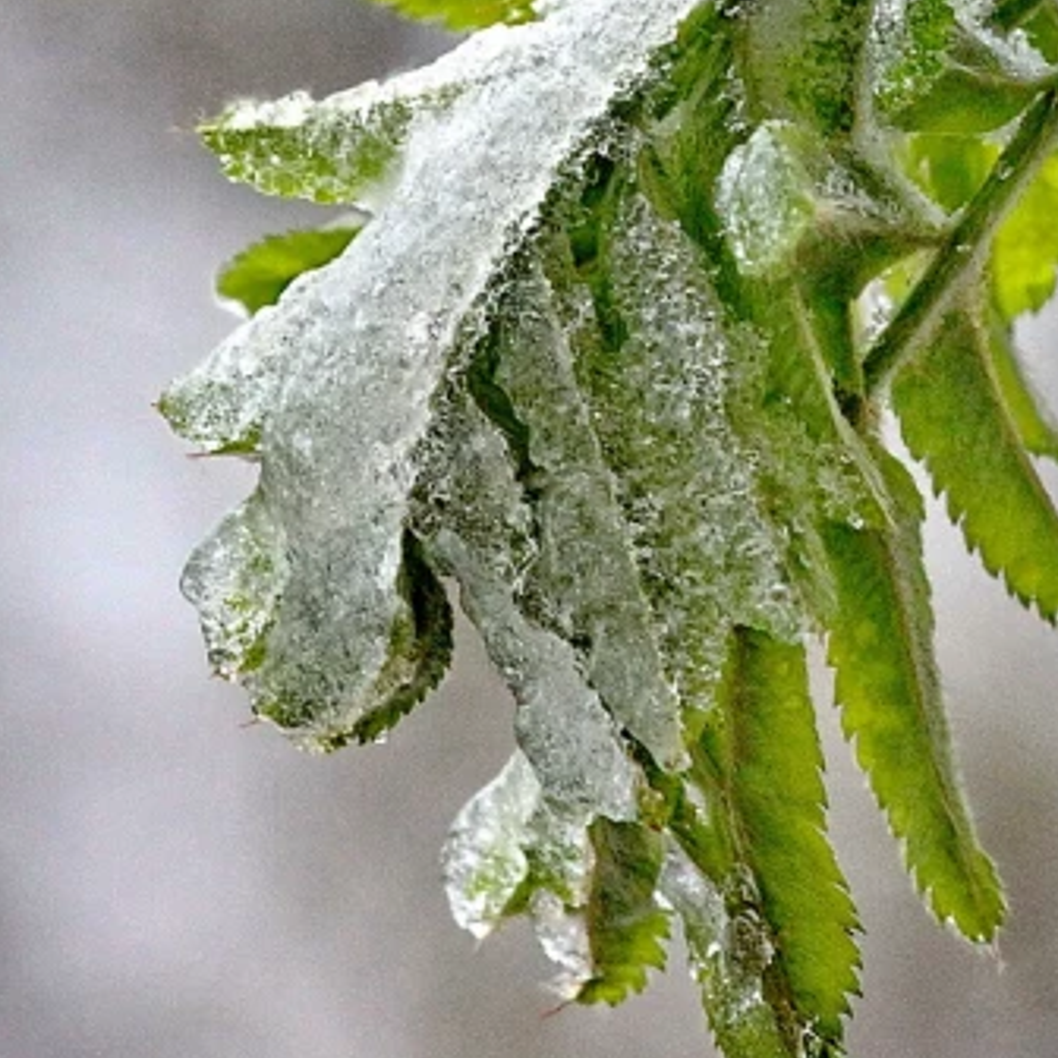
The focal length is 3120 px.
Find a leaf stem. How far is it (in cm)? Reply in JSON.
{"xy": [1034, 140], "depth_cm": 13.0}
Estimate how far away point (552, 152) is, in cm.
12.5
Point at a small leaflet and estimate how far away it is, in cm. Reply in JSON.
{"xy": [769, 880], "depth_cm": 12.7}
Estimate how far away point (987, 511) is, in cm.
14.1
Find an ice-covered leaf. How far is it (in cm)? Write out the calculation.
Position in the image: (905, 710)
Edge pixels: (880, 458), (968, 936)
Size in the image = √((968 − 880)² + (936 − 458)²) = 486 px
True size ≈ 2.0 cm
Distance = focal length × true size / size in the image = 3120 × 2.0 / 486 = 12.8 cm
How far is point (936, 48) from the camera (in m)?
0.124
